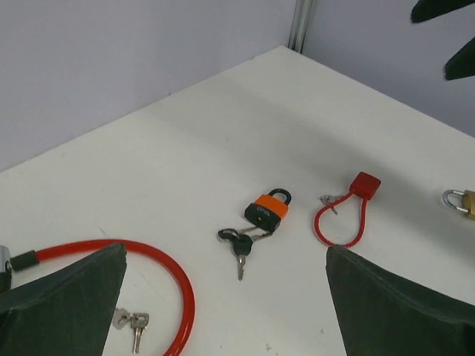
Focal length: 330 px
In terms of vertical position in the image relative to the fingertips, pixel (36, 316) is further down.
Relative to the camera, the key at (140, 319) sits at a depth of 0.350 m.
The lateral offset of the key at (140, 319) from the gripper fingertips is 0.093 m left.
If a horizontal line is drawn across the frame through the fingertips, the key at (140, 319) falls below it.
